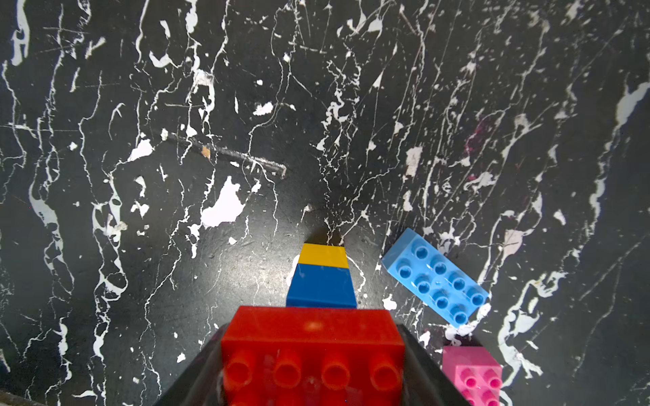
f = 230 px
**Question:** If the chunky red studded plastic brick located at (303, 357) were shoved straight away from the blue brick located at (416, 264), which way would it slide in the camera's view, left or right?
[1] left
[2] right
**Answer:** 1

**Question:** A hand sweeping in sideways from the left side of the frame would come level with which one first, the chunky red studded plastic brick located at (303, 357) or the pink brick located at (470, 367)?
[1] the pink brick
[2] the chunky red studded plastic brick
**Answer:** 2

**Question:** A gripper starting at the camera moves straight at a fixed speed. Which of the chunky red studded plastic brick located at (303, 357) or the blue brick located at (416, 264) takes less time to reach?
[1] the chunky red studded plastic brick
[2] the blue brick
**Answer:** 1

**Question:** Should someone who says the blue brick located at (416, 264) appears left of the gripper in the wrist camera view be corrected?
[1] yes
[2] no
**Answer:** 1

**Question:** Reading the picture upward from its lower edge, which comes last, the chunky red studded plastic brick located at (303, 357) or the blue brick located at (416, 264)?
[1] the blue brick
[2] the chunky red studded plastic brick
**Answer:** 1

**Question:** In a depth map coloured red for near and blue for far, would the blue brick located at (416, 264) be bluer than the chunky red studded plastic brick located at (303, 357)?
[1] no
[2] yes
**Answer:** 2

